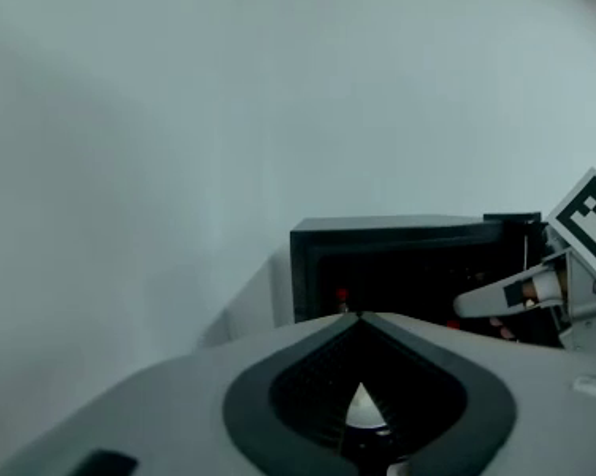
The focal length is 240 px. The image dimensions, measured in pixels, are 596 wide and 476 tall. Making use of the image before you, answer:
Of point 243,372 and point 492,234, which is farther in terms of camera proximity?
point 492,234

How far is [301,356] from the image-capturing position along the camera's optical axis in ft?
0.26

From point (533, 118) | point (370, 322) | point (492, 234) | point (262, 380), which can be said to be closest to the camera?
point (262, 380)

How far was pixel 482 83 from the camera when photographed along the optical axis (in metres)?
0.57

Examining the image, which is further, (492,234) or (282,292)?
(282,292)

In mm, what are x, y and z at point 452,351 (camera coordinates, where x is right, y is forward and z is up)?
(50, 68, -41)

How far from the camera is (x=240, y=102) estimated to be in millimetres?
681

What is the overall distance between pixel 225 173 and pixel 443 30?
3.015 feet

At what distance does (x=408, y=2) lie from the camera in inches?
22.08

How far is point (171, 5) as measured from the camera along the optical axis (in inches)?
13.33

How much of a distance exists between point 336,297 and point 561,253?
16.90 inches

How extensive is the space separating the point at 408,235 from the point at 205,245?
1.701 feet

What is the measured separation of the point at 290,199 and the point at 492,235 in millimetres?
539

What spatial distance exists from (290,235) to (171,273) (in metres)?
0.32

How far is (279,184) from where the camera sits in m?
0.71

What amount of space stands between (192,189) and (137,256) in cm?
22.3

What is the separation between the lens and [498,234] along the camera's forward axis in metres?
0.29

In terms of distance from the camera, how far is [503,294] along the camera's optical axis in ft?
0.56

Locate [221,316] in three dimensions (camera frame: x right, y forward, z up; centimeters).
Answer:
(-22.7, 70.6, -23.1)

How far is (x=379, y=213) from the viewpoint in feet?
2.26

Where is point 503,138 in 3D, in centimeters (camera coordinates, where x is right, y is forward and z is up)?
(70.6, 59.3, 33.2)

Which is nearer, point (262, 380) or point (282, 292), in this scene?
point (262, 380)

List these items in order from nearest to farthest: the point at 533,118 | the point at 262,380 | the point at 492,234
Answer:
1. the point at 262,380
2. the point at 492,234
3. the point at 533,118
